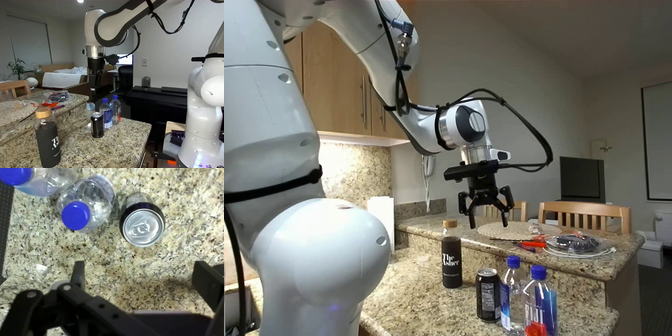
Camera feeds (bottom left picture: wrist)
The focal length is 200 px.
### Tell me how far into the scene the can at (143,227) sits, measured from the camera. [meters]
Approx. 0.273 meters.

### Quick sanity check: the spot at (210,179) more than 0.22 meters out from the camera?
Yes.

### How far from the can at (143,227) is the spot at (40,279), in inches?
Approx. 11.9 inches.

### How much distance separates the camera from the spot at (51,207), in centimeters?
Approx. 39.2 centimeters.

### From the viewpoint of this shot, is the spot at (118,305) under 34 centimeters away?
No.

